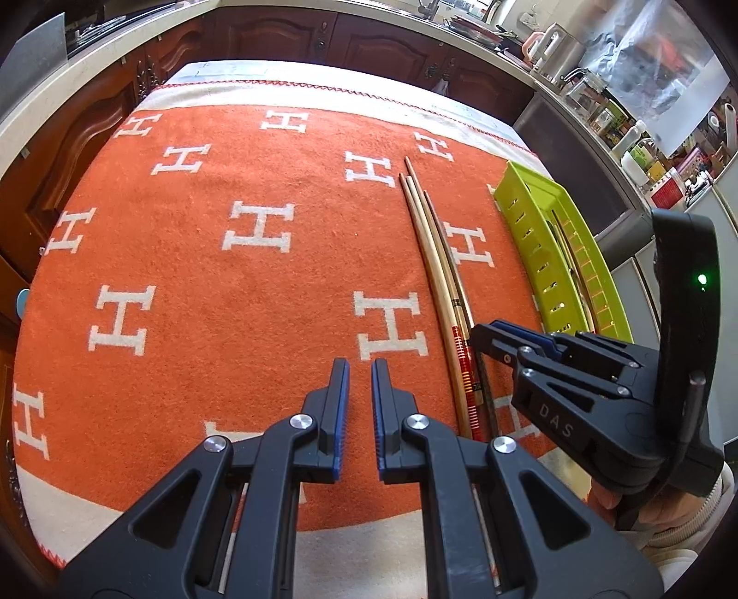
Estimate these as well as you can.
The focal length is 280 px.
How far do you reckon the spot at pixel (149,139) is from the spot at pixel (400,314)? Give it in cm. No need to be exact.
Approximately 29 centimetres.
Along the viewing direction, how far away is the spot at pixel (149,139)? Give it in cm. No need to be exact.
Approximately 19 centimetres.
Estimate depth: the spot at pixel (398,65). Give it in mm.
Approximately 688 millimetres.
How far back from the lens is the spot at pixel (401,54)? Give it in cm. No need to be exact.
Approximately 65 centimetres.
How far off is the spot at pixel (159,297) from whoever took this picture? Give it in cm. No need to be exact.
Approximately 14 centimetres.
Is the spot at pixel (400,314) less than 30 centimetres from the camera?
Yes.
